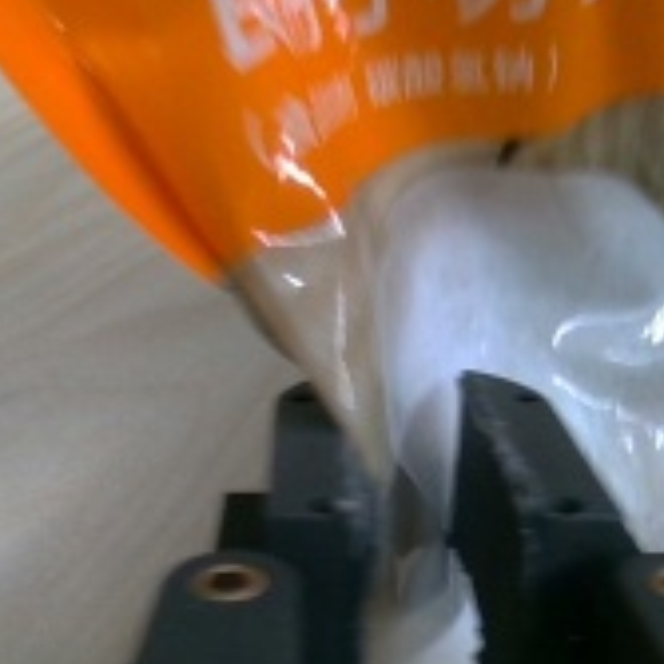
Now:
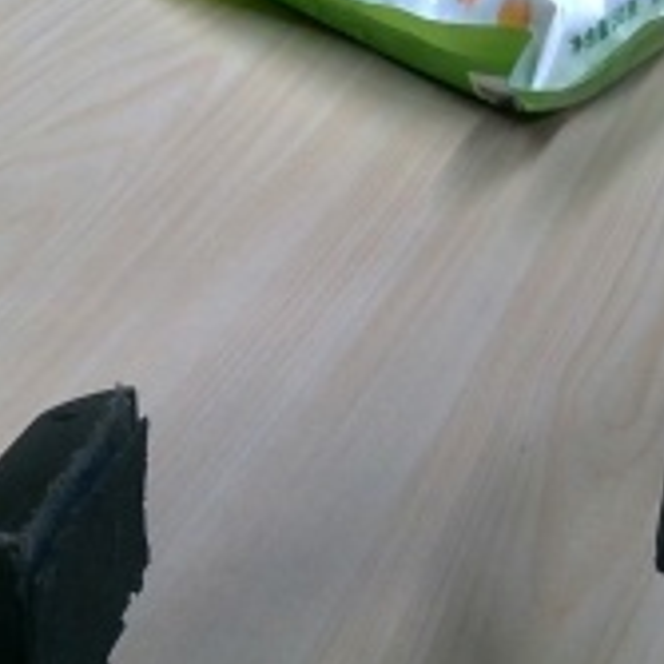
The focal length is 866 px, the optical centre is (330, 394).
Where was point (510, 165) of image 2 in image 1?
out of view
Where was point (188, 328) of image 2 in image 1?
out of view
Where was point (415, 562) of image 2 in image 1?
out of view
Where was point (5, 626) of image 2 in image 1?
on the gripper
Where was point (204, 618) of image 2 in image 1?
out of view
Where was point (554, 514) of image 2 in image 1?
out of view
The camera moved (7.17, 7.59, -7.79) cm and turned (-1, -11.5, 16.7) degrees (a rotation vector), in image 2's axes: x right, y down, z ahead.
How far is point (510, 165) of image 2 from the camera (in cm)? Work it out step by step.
In image 1: out of view, so can't triangulate
Depth ~ 26.2 cm
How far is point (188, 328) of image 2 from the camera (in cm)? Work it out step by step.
In image 1: out of view, so can't triangulate
Depth ~ 21.4 cm
